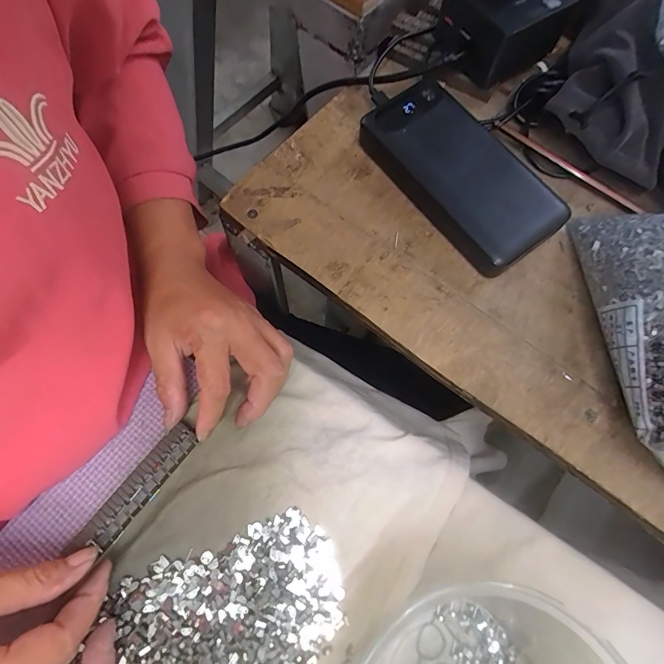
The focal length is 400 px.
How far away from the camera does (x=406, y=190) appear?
1.008 feet

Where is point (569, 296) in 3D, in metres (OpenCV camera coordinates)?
(0.169, -0.026, 0.288)

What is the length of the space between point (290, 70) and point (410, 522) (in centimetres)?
118.7

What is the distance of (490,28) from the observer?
298 mm

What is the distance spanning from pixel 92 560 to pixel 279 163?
292 mm

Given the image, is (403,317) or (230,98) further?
(230,98)

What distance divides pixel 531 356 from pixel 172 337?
23.6 cm

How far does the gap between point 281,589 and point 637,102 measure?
0.399 meters

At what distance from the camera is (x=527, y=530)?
264 millimetres

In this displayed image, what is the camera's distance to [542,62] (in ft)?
1.175

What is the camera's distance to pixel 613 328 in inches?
9.65

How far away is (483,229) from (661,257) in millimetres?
101

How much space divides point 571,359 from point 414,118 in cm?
20.7

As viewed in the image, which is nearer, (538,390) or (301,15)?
(538,390)

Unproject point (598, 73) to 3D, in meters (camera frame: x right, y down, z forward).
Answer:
(0.201, -0.195, 0.303)

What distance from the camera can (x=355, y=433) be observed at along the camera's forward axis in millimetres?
278

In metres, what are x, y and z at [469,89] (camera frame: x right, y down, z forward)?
(0.116, -0.205, 0.341)

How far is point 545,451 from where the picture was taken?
0.834ft

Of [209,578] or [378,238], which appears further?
[378,238]

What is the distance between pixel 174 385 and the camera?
263 mm

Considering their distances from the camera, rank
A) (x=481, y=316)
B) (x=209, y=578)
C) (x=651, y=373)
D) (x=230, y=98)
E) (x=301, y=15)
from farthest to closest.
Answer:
1. (x=230, y=98)
2. (x=301, y=15)
3. (x=481, y=316)
4. (x=209, y=578)
5. (x=651, y=373)

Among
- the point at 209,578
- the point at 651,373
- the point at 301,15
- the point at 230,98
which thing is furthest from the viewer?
the point at 230,98

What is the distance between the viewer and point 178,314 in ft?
0.830
